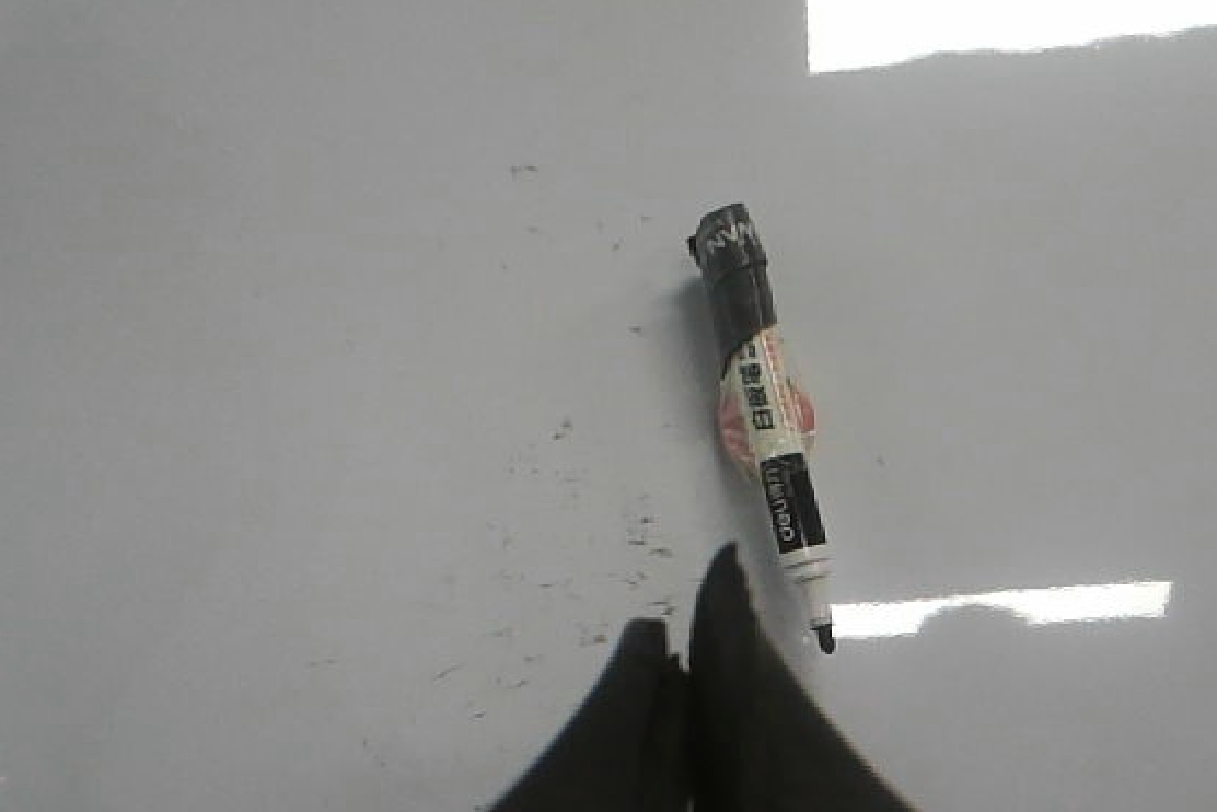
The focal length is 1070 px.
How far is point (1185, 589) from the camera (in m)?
0.329
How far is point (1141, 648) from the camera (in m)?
0.325
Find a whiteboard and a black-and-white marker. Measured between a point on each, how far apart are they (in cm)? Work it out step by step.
Whiteboard: at (259, 366), depth ≈ 35.4 cm
Black-and-white marker: at (762, 421), depth ≈ 31.7 cm
Gap across the image ≈ 16.4 cm
Depth gap = 35.4 - 31.7 = 3.7 cm
Straight-line distance = sqrt(gap across the image^2 + depth gap^2) = sqrt(16.4^2 + 3.7^2) = 16.8 cm
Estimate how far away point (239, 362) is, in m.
0.354
